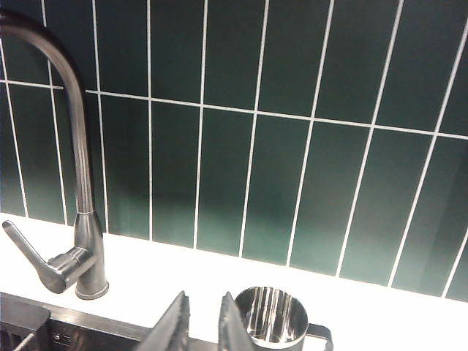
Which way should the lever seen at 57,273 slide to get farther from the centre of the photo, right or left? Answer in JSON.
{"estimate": "left"}
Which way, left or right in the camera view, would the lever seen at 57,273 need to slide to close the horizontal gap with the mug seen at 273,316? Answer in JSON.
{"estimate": "right"}
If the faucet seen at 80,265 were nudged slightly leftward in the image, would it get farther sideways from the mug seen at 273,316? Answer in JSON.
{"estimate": "yes"}
